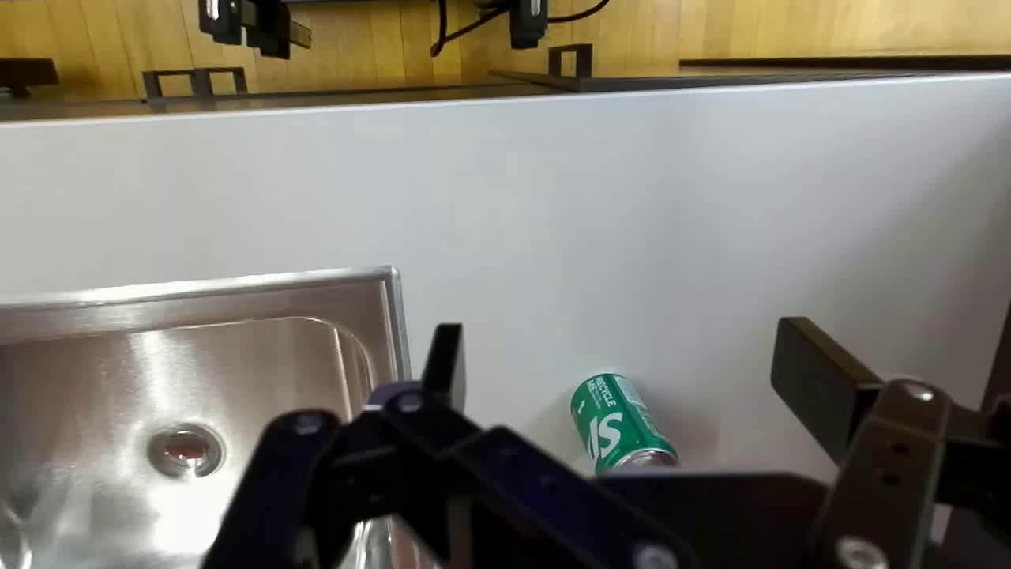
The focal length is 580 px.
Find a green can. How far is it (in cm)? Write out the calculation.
Position in the image: (620, 419)
Edges: (582, 445), (650, 413)
Size in pixels = √((650 - 582)² + (445 - 413)²) = 75 px
Actual size ≈ 5.6 cm
Depth = focal length · actual size / size in pixels = 580 · 5.6 / 75 = 43.3 cm
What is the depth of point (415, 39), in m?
1.24
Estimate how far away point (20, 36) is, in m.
1.13
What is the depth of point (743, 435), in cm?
51.6
